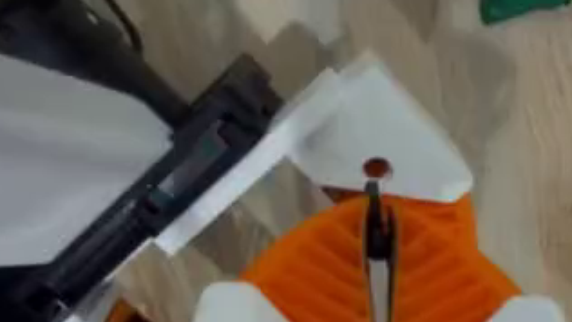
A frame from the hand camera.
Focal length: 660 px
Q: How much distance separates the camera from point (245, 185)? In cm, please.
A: 19.9 centimetres
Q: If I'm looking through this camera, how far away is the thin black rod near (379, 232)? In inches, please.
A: 6.9 inches
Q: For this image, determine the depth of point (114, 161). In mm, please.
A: 183 millimetres
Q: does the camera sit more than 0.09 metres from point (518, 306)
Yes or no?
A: yes
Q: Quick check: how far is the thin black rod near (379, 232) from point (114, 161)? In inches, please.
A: 2.9 inches
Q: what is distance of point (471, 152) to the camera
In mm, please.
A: 389 millimetres
